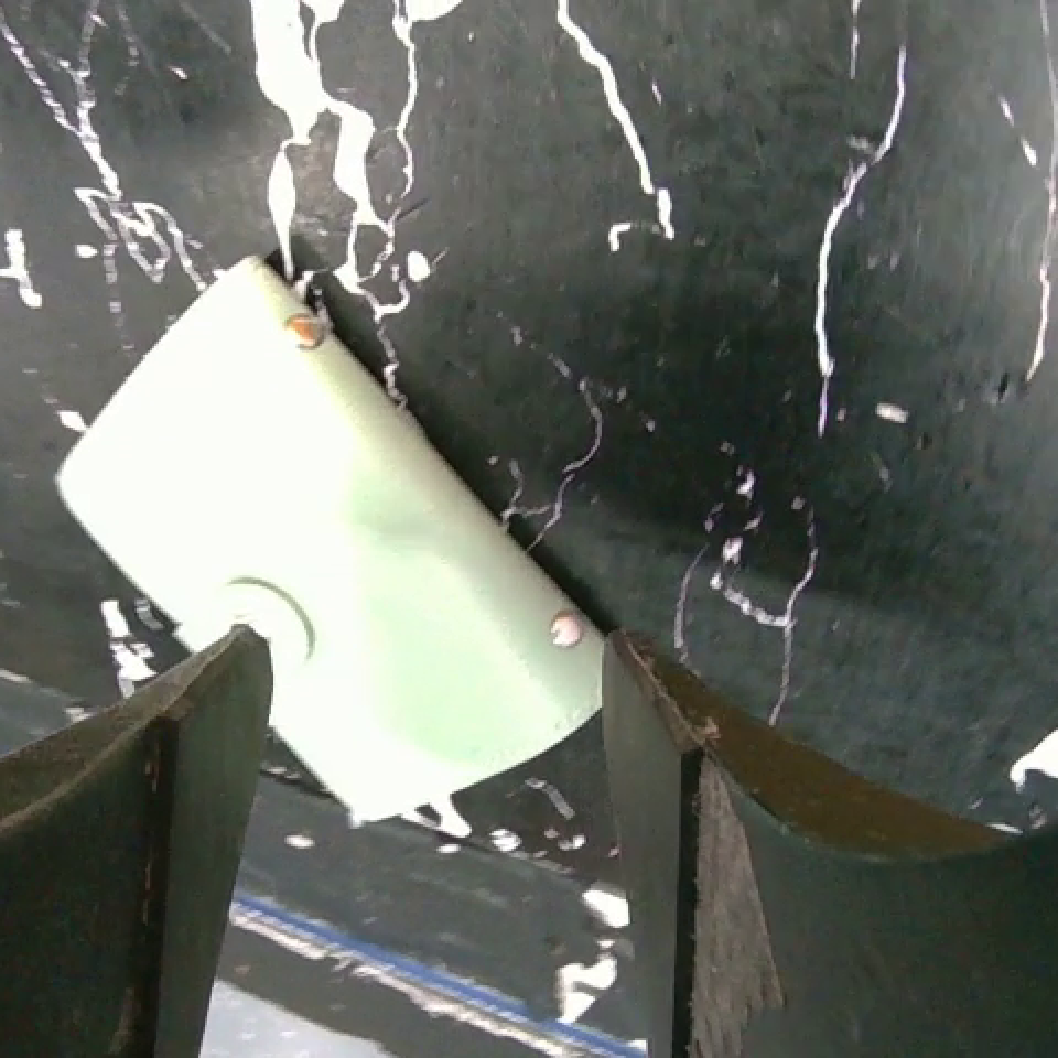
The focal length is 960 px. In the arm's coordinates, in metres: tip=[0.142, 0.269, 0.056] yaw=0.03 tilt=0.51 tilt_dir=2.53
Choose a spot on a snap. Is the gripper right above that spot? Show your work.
Snap: at (325, 541)
Where the gripper would land: (525, 519)
Offset right in the image ~ -0.034 m
Offset up in the image ~ -0.004 m
Image right, in the arm's axes = (cos(yaw), sin(yaw)) = (cos(0.03), sin(0.03)) = (1.000, 0.030)
Image up, in the arm's axes = (-sin(yaw), cos(yaw)) = (-0.030, 1.000)
Move = offset right * image right + offset up * image up = -0.034 * (1.000, 0.030) + (-0.004) * (-0.030, 1.000) = (-0.034, -0.005) m
Target = tip + move = (0.142, 0.269) + (-0.034, -0.005) = (0.108, 0.264) m
Distance to move = sqrt((-0.034)**2 + (-0.005)**2) = 0.034 m
Lined up (within 0.02 m)? 0.034 >= 0.02, so no
